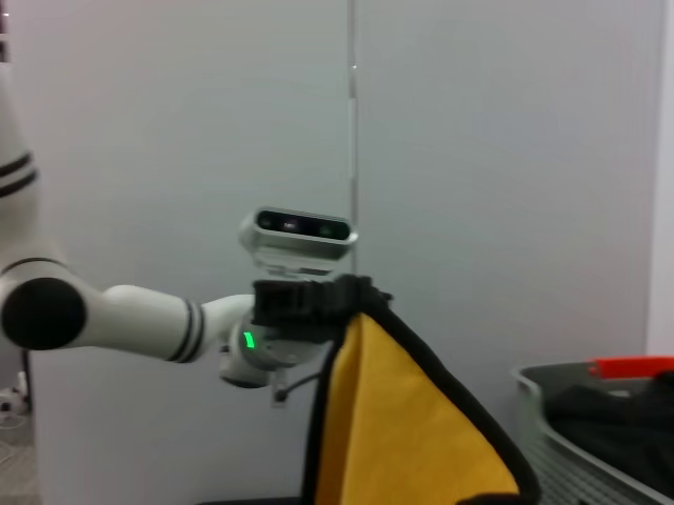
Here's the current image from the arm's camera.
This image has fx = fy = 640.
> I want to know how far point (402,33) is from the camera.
The depth is 761 mm.
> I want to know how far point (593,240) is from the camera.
The depth is 821 mm.
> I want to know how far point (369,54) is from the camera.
The depth is 757 mm.
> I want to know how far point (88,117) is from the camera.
The depth is 720 mm.
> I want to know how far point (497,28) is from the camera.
The depth is 777 mm.
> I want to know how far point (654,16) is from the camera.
The depth is 806 mm.
